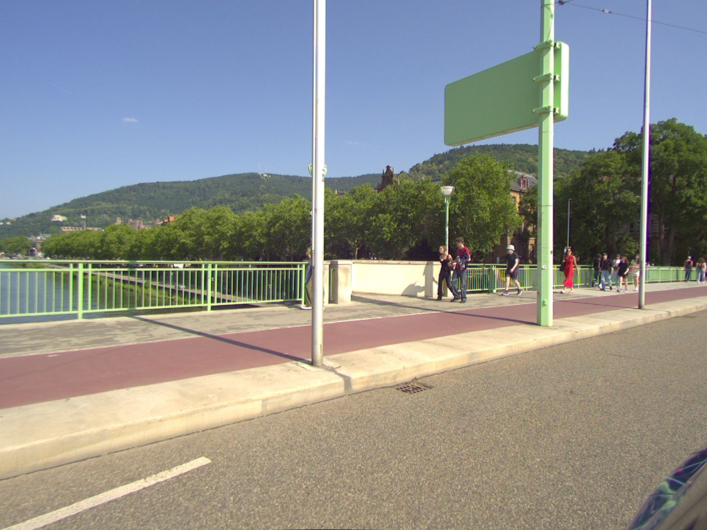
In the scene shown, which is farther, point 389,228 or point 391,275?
point 389,228

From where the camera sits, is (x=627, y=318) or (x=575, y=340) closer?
(x=575, y=340)

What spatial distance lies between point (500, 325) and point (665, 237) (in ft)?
218

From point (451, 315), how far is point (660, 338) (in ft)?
13.1

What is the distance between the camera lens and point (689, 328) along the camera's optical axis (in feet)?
34.7

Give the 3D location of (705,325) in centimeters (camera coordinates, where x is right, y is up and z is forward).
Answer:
(850, -142, 1119)

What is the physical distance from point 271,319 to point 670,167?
209ft

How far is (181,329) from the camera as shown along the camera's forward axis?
7.10 meters

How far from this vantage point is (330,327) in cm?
779

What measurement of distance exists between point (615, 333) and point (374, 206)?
56.8 metres

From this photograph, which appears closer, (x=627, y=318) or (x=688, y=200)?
(x=627, y=318)

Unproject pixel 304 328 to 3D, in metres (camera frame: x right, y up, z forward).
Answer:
(-0.86, -1.06, 7.59)

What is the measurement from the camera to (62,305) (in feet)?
24.7

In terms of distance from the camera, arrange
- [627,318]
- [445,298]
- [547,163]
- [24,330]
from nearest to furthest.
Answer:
1. [24,330]
2. [547,163]
3. [627,318]
4. [445,298]

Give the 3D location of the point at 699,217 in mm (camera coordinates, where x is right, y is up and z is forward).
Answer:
(44138, 5930, 58853)

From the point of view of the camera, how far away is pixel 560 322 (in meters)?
9.65

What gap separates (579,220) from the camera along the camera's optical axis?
6393 cm

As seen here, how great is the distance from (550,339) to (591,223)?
6932cm

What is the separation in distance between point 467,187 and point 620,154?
21455 mm

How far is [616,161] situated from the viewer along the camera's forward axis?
193ft

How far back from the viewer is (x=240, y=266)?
387 inches

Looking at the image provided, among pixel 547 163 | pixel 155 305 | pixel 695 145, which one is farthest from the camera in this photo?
pixel 695 145

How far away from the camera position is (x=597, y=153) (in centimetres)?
6318
